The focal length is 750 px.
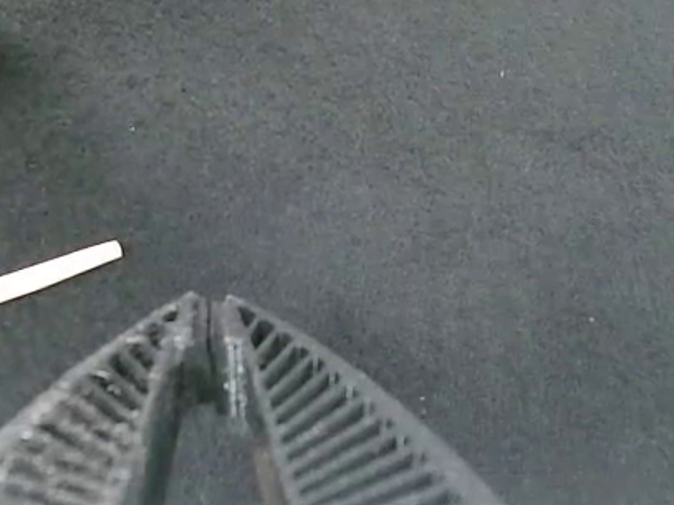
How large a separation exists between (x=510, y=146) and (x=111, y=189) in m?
0.115

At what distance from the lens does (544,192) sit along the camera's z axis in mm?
221

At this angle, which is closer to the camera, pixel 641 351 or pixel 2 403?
pixel 2 403

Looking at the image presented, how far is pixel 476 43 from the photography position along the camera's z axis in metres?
0.238

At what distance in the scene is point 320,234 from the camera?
0.651 ft

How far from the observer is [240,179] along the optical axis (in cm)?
19.9

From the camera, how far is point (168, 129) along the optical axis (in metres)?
0.199

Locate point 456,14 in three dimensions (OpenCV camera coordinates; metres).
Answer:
(0.038, -0.076, 0.241)

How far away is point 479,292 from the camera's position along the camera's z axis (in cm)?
20.3

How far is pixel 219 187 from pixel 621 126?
0.126 meters

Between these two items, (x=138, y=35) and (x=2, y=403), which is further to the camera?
(x=138, y=35)

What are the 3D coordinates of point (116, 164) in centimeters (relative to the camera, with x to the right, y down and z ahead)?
(-5.8, -2.3, 19.2)

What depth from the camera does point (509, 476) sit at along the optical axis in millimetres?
186

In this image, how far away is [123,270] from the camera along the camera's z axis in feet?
0.594

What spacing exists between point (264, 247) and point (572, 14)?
0.448ft

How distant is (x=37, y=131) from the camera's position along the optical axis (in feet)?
0.623

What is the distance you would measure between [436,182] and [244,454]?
92 millimetres

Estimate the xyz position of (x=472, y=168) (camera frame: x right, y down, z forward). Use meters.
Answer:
(0.039, -0.024, 0.219)
